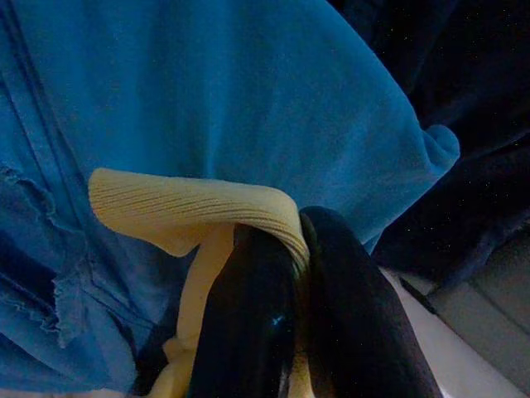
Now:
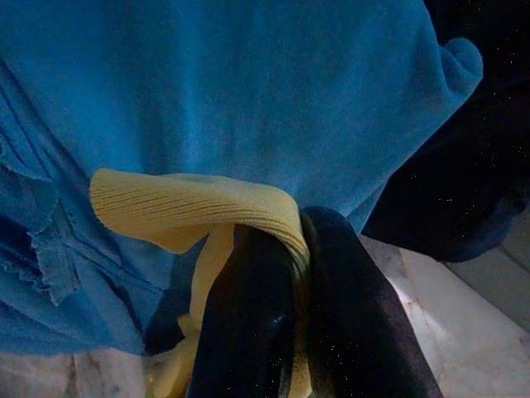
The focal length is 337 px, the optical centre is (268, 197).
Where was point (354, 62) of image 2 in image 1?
[345, 161]
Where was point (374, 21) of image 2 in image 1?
[361, 133]
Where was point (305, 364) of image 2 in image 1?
on the gripper
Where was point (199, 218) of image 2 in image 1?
on the gripper
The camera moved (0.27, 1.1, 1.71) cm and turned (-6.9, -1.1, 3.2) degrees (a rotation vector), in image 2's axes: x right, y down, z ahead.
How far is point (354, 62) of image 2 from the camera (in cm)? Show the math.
In image 1: (345, 161)
Lens distortion: small
Without the rotation = (345, 161) rotated by (6.9, 1.1, -3.2) degrees = (350, 114)
Parallax in y = 114 - 62 = 52 px
Pixels from centre = 114 - 197 = -83 px
Depth = (focal length · move down - pixels from centre · move ahead) / parallax = (337 · 1.1 - (-83) · 1.71) / 52 = (370.7 - (-141.93)) / 52 = 512.63 / 52 = 9.9 cm
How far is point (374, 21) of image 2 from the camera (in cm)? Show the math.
In image 1: (361, 133)
Lens distortion: small
Without the rotation = (361, 133) rotated by (6.9, 1.1, -3.2) degrees = (366, 84)
Parallax in y = 84 - 21 = 63 px
Pixels from centre = 84 - 197 = -113 px
Depth = (focal length · move down - pixels from centre · move ahead) / parallax = (337 · 1.1 - (-113) · 1.71) / 63 = (370.7 - (-193.23)) / 63 = 563.93 / 63 = 9.0 cm
